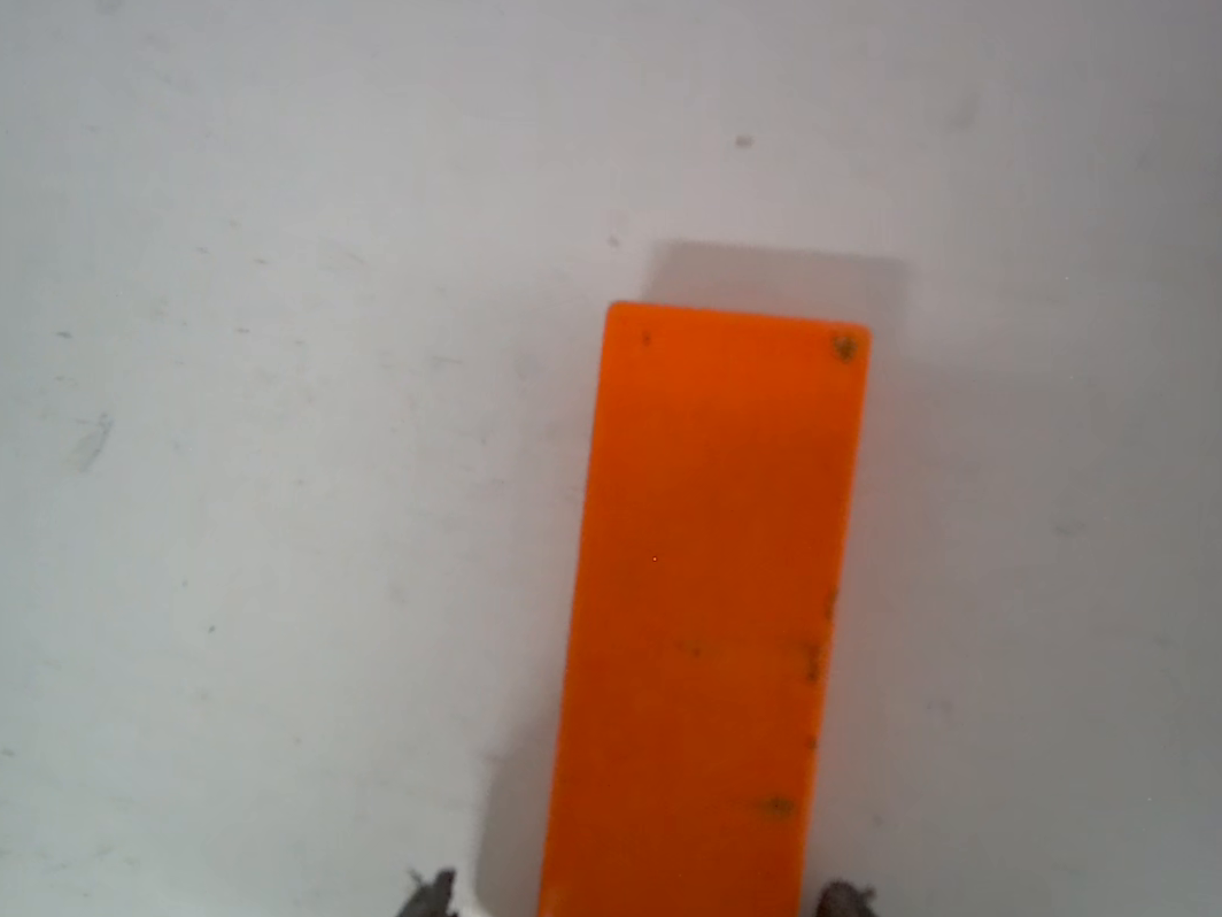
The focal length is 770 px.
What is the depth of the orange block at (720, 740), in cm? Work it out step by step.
True size ≈ 2.7 cm
Endpoints: (561, 722), (814, 752)
Apparent size = sqrt((814 - 561)^2 + (752 - 722)^2) = 255 px
Depth = focal length * true size / apparent size = 770 * 2.7 / 255 = 8.2 cm
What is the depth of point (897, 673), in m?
0.091
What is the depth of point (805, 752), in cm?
8.0
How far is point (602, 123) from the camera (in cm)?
9.2
